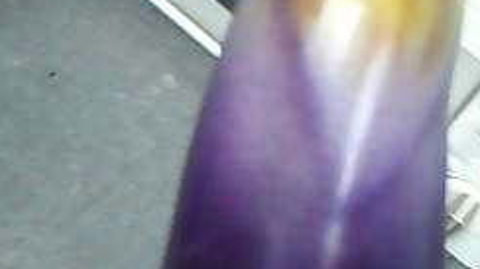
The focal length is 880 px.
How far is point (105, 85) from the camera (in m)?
0.525
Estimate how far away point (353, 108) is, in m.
0.084
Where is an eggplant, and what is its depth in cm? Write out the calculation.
Position in the image: (315, 254)
Endpoints: (186, 167), (443, 183)
Size in the image = √((443 - 186)² + (183 - 167)²) = 257 px
Physical size ≈ 2.6 cm
Distance = focal length × physical size / size in the image = 880 × 2.6 / 257 = 8.9 cm
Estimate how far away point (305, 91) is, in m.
0.084
